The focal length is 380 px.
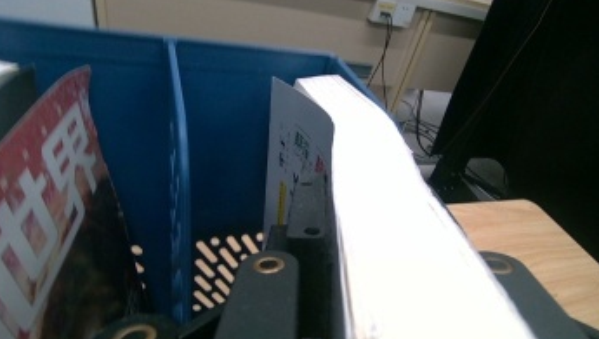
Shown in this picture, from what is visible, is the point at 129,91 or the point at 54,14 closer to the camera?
the point at 129,91

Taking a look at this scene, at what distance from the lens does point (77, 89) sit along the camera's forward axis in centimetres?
16.0

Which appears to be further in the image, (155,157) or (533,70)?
(533,70)

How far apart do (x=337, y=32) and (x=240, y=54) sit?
4.500 ft

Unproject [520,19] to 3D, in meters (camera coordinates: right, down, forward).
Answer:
(0.770, -0.522, 1.283)

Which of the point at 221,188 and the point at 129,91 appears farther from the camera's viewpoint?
the point at 221,188

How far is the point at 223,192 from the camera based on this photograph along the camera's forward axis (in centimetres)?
23.7

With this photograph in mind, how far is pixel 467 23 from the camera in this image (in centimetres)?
158.0

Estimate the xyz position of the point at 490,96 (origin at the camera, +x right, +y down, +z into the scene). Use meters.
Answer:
(0.742, -0.283, 1.427)

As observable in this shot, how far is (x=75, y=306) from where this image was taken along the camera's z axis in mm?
154

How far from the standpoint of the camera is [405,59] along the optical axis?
162.2 centimetres

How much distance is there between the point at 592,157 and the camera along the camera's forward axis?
1.25m

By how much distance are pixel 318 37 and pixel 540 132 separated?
0.97m

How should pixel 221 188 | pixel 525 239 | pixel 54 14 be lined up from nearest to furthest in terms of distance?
1. pixel 221 188
2. pixel 525 239
3. pixel 54 14

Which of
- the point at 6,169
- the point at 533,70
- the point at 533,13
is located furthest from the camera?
the point at 533,70

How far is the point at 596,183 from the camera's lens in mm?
1236

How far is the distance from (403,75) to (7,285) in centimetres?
171.2

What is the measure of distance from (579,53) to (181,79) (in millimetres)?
1618

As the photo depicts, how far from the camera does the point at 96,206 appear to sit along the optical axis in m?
0.18

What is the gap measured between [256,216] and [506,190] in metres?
1.68

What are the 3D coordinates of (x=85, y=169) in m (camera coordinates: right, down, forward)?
(-0.092, 0.000, 0.168)

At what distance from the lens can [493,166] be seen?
169.2 centimetres

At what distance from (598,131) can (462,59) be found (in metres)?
0.65
